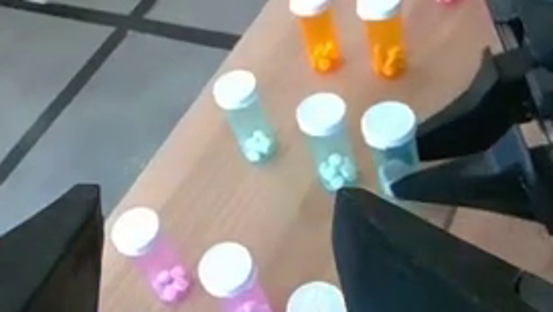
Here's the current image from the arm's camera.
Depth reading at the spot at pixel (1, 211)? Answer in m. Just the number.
1.8
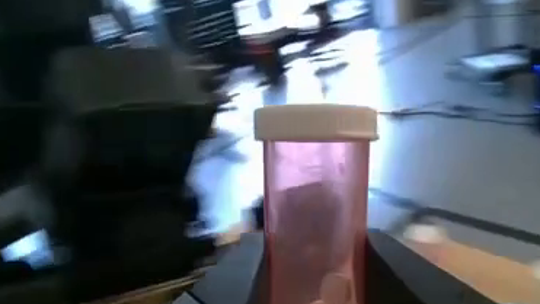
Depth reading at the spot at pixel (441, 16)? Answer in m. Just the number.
5.4
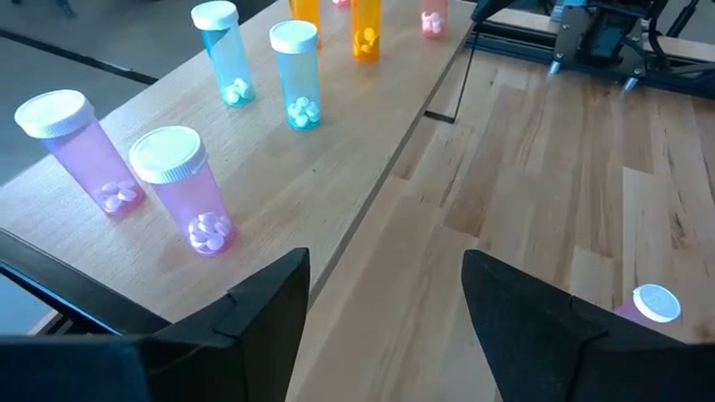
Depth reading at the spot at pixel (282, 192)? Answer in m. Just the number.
0.2
